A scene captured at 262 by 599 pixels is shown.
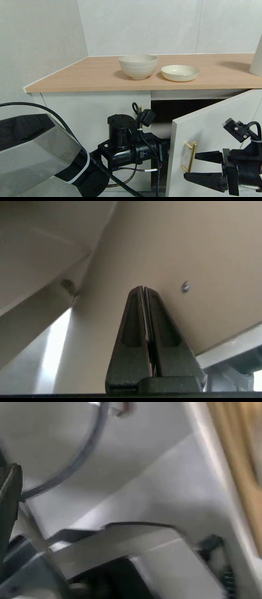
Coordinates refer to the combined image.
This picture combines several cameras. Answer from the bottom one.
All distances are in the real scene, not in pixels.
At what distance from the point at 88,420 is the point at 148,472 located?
0.273 meters

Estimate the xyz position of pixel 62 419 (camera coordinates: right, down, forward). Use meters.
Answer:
(-0.158, -0.187, 0.727)

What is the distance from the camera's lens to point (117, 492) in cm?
99.7

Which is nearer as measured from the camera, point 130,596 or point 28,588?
point 28,588

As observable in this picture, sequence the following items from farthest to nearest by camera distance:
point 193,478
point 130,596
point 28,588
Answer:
point 193,478 > point 130,596 > point 28,588

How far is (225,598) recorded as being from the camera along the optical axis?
57.0 cm

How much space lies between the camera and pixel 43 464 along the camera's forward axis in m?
0.815

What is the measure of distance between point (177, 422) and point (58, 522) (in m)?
0.473

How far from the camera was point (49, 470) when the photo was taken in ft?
2.758

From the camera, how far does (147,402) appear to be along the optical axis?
0.776 meters

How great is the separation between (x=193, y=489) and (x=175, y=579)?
0.317 meters

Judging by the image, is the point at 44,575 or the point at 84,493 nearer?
the point at 44,575

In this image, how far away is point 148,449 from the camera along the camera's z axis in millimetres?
894

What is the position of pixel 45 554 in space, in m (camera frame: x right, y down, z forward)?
(-0.125, 0.077, 0.470)

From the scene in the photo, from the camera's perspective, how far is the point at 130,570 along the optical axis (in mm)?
649

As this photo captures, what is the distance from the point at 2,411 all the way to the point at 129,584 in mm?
443

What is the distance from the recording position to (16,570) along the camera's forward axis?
1.519ft

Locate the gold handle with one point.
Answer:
(247, 480)
